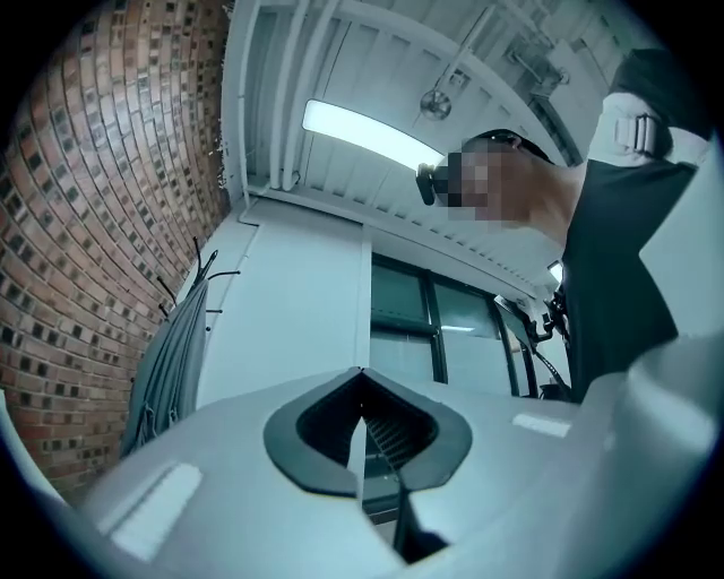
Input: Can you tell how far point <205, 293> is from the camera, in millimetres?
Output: Looks like 493 millimetres.
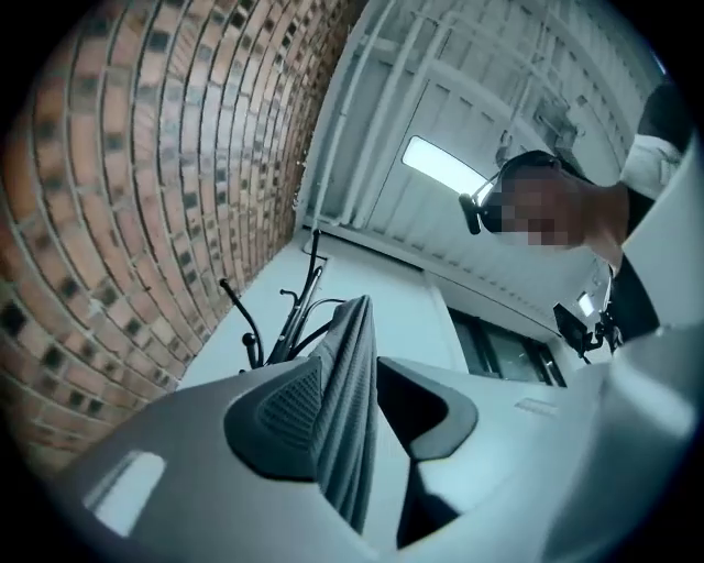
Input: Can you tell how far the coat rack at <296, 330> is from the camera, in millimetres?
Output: Looks like 367 millimetres.
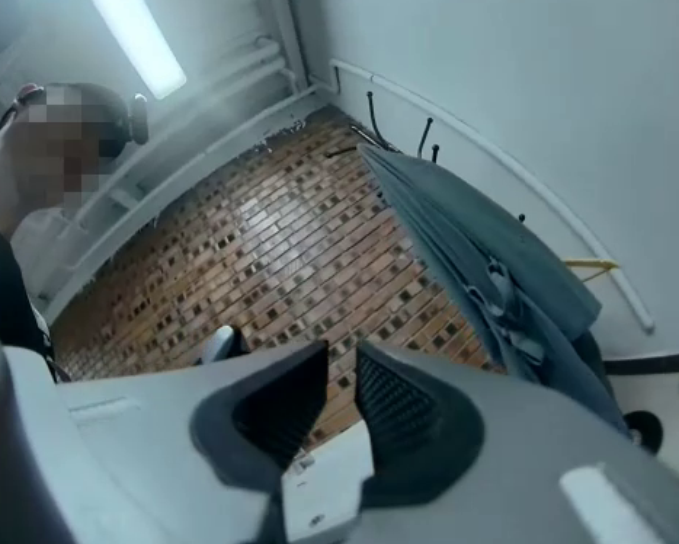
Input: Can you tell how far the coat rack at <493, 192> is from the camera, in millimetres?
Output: Looks like 796 millimetres.
